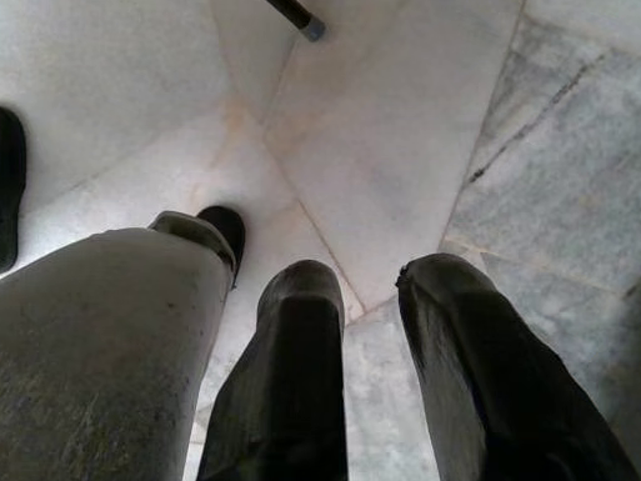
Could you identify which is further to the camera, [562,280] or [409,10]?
[562,280]

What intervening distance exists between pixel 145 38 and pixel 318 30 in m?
0.20

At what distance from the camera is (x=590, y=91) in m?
0.65

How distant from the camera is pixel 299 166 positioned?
0.62m

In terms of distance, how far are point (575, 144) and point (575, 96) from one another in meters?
0.06

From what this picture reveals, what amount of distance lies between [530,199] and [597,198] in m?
0.09

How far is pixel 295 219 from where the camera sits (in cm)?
63.1

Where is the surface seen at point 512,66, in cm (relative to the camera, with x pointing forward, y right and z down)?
(63.1, 23.8, -21.6)

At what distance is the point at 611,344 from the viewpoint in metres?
0.70

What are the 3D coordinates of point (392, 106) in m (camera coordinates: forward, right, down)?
(0.623, 0.089, -0.165)

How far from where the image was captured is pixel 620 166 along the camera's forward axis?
667 mm

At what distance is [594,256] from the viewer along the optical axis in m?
0.68

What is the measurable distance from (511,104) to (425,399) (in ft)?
2.05

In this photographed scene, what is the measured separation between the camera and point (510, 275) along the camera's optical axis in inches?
26.58

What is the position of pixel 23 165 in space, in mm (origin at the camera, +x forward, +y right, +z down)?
(590, -358, -90)

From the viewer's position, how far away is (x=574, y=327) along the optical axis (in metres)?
0.70

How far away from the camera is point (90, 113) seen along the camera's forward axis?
1.927ft

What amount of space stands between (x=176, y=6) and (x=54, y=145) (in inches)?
8.66

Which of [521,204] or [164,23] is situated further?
[521,204]

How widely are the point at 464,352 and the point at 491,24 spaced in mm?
648
